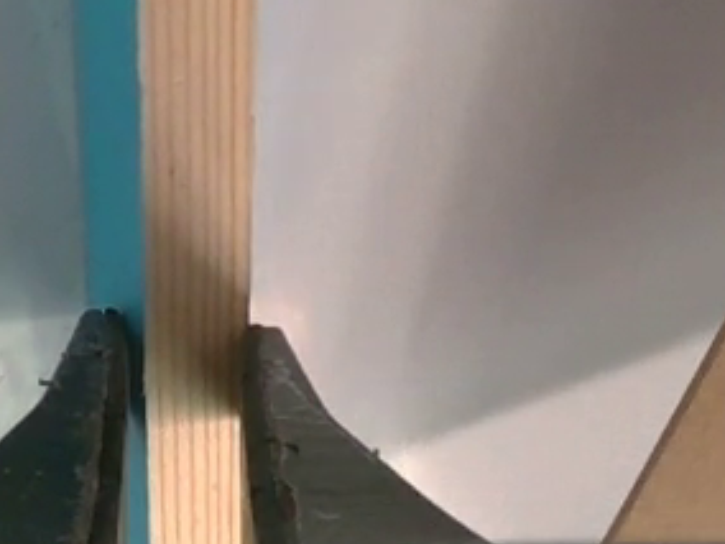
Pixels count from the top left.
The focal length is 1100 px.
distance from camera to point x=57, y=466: 90 millimeters
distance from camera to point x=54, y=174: 140 millimeters
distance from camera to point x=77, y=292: 150 millimeters
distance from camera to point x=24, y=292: 145 millimeters
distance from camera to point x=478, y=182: 182 millimeters
